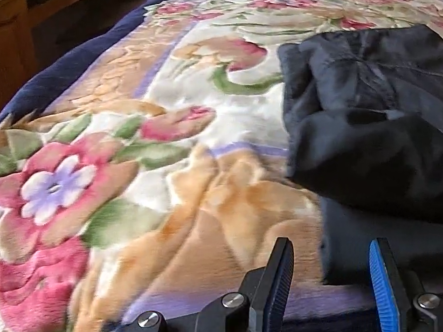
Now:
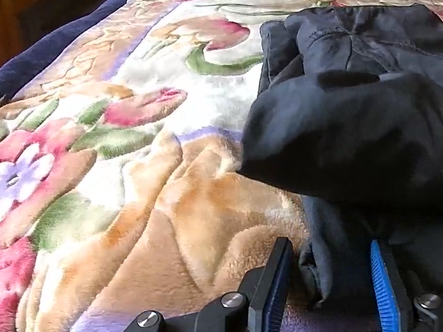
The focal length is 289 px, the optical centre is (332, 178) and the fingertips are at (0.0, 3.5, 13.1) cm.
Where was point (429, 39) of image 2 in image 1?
[430, 58]
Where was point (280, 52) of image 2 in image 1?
[297, 76]
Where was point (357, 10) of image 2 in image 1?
[363, 35]
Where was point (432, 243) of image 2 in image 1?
[428, 234]
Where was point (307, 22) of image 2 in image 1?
[320, 49]
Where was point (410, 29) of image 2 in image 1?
[412, 49]
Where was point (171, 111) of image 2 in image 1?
[203, 128]
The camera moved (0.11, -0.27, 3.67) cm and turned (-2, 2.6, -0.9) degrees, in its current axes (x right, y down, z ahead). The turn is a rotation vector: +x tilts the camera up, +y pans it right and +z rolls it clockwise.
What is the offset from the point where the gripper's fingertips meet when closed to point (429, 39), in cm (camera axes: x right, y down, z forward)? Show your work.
Same point in image 1: (430, 58)
Lens distortion: too large to triangulate
Estimated depth ≈ 24.1 cm
Right of the camera ≈ 9.3 cm
Down from the camera ≈ -13.2 cm
From the fingertips = (right, down, depth) − fingertips = (9.3, -13.2, 24.1) − (0.0, 3.5, 13.1) = (9.3, -16.7, 11.0) cm
If I closed now, would that point be between the fingertips? no
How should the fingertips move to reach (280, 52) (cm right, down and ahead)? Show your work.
Same point in image 1: (297, 76)
Lens distortion: too large to triangulate
Estimated depth ≈ 20.6 cm
Right of the camera ≈ -4.0 cm
Down from the camera ≈ -9.8 cm
From the fingertips = (right, down, depth) − fingertips = (-4.0, -9.8, 20.6) − (0.0, 3.5, 13.1) = (-4.0, -13.3, 7.5) cm
If I closed now, would that point be between the fingertips? no
